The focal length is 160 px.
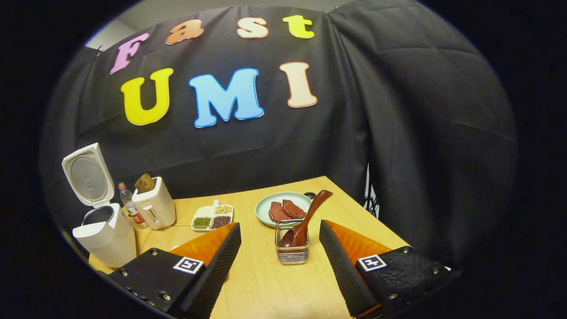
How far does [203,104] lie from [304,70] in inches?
22.22

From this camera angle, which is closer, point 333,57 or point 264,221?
point 264,221

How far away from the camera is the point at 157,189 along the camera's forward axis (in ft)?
1.377

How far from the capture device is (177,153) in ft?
2.127

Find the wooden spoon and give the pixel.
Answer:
[307,216]

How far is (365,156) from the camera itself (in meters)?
0.829

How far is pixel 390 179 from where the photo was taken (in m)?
0.681

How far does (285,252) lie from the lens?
289 mm

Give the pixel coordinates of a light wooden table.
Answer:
(268,284)

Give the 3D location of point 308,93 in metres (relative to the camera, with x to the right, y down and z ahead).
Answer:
(0.137, -0.394, 0.778)

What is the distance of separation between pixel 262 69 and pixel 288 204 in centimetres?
71.6

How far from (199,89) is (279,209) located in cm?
68.9

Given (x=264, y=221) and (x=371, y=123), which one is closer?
(x=264, y=221)

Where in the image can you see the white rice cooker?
[105,236]

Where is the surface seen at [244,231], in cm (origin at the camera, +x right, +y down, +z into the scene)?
(-11.7, 25.0, 43.6)

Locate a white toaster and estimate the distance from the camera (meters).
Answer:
(157,206), 0.385 meters

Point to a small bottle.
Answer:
(130, 206)

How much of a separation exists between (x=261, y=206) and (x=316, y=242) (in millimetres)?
250

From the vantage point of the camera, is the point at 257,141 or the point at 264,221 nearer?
the point at 264,221

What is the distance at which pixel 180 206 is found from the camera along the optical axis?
563 millimetres

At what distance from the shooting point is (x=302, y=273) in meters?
0.272

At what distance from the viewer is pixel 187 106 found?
617mm

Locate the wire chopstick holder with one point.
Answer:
(292, 246)
